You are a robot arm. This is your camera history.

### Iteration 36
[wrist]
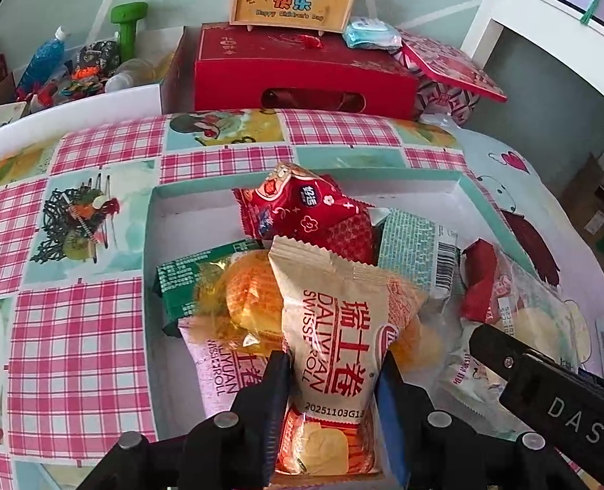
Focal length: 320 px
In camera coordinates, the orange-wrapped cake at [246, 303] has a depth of 130 millimeters.
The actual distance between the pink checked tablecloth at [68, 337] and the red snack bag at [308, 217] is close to 186 millimeters.
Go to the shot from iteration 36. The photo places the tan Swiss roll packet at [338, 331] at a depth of 101 millimeters.

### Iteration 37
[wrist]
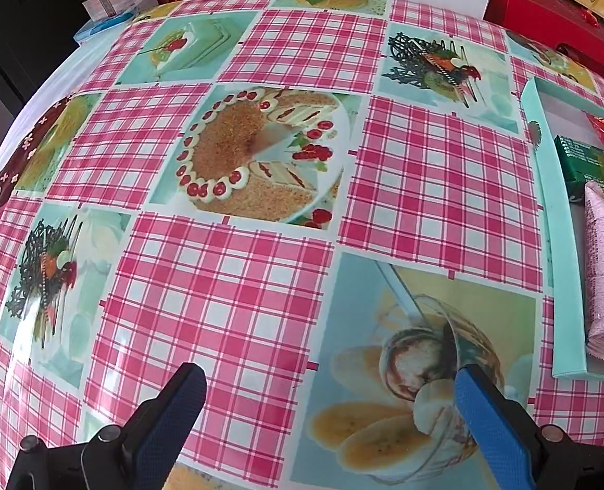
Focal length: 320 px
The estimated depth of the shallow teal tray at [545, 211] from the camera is 165 millimeters.
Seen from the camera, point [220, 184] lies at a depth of 186 millimeters.
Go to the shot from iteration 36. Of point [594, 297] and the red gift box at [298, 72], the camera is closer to point [594, 297].
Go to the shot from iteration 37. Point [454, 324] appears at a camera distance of 141 millimeters.
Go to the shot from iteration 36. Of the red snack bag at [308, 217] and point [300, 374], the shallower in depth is point [300, 374].
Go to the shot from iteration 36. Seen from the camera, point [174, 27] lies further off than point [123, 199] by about 235 millimeters.
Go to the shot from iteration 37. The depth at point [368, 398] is 131 millimeters.
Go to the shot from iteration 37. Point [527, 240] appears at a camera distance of 157 millimeters.
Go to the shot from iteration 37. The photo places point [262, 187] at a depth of 182 millimeters.
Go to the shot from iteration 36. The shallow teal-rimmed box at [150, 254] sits 195 millimeters from the camera.
